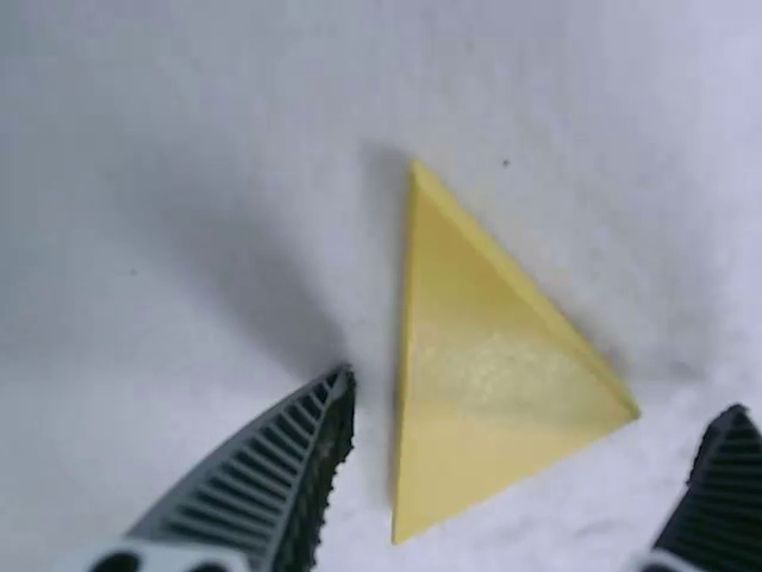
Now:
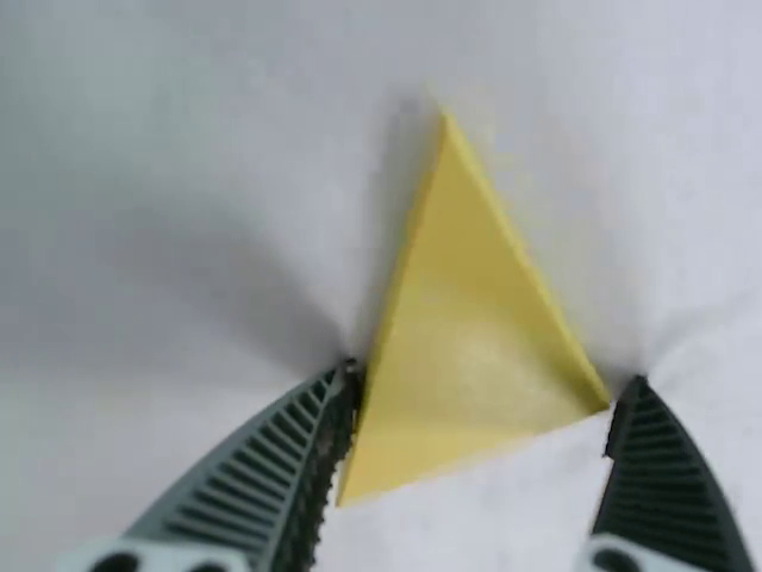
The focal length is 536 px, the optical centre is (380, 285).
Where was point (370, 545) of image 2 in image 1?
hidden
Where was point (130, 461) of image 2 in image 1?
[36, 340]
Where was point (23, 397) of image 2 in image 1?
out of view
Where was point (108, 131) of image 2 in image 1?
out of view
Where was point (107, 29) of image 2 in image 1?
out of view
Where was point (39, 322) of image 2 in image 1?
out of view
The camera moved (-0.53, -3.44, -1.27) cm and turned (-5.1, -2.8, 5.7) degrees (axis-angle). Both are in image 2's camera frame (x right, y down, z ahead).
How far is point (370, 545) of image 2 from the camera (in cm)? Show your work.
In image 1: hidden, so can't triangulate
Depth ≈ 15.2 cm
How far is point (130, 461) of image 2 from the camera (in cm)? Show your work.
In image 1: (36, 340)
Lens distortion: small
Corrected for the turn = (36, 340) rotated by (5.1, 2.8, -5.7) degrees = (79, 323)
Shift in y = 323 - 461 = -138 px
Pixels from centre = 323 - 285 = 38 px
Depth = (focal length * move down - pixels from centre * move ahead) / shift = (536 * (-3.44) - 38 * (-1.27)) / (-138) = (-1843.84 - (-48.26)) / (-138) = -1795.58 / (-138) = 13.0 cm
